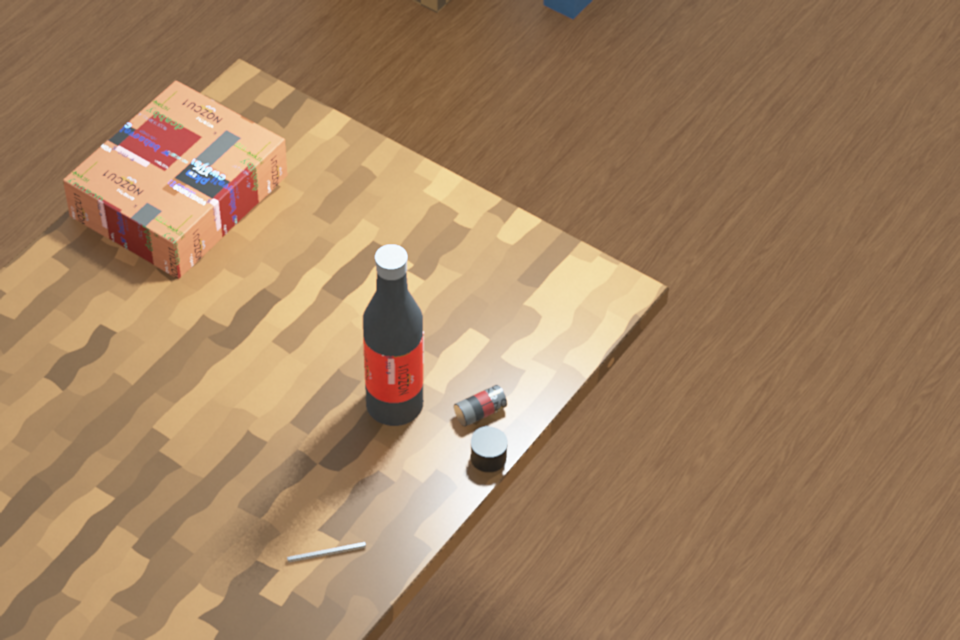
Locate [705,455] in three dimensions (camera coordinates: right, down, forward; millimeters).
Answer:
(342, 206, 3330)

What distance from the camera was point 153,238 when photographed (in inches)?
92.39

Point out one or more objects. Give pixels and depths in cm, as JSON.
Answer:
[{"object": "cap", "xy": [488, 449], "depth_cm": 220.2}]

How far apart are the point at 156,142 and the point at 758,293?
1.385 m

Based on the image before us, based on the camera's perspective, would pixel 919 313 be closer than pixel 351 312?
No

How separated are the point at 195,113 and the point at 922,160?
1.668 meters

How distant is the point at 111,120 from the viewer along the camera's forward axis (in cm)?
375.9

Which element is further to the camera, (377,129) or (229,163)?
(377,129)

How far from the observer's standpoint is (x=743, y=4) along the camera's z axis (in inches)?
156.23

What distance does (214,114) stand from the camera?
8.033 feet

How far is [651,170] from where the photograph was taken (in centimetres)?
370.4

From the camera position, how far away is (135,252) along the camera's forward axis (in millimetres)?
2392

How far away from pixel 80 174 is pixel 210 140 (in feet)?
0.483

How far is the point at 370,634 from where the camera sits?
2101mm

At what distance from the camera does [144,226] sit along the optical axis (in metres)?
2.342

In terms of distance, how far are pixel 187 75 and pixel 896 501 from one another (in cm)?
144.1

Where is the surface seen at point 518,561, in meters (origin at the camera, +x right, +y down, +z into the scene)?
(0.056, 0.353, 3.205)

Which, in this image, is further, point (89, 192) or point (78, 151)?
point (78, 151)
